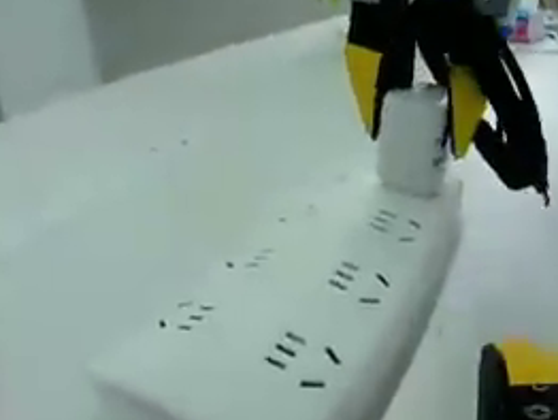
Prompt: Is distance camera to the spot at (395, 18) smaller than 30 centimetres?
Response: yep

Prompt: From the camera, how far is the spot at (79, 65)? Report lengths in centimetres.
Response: 252.6 centimetres from the camera.

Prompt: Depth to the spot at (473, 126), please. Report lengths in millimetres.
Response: The spot at (473, 126) sits about 203 millimetres away.

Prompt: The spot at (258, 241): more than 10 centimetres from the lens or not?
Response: yep

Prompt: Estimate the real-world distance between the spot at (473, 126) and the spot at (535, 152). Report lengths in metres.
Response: Somewhere around 0.034 metres.

